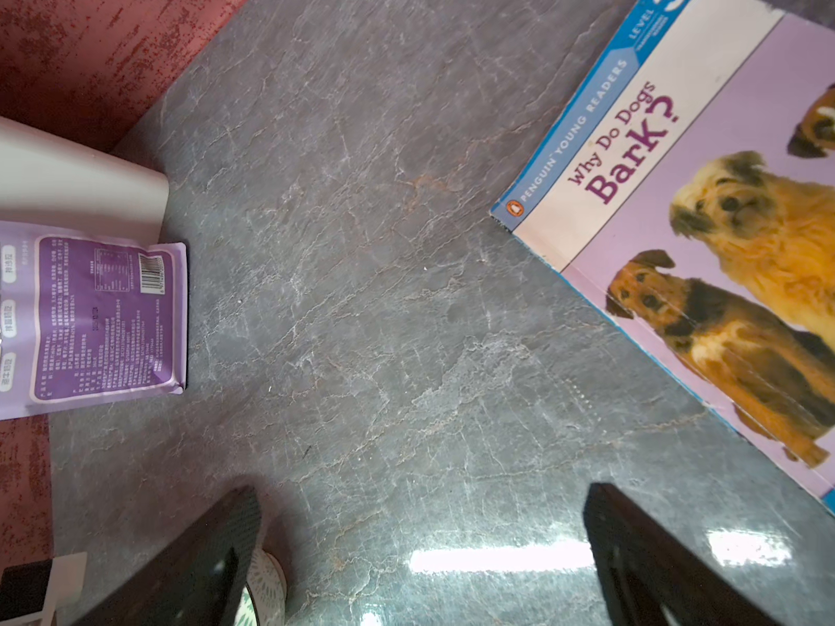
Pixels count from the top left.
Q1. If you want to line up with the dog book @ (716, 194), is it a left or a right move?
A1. right

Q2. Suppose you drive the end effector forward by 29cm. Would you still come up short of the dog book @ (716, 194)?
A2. Nope

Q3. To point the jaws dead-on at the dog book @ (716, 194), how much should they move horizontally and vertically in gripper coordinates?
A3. Right: 15.6cm, up: 5.5cm

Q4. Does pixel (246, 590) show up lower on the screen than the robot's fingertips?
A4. Yep

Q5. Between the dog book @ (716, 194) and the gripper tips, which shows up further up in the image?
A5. The dog book @ (716, 194)

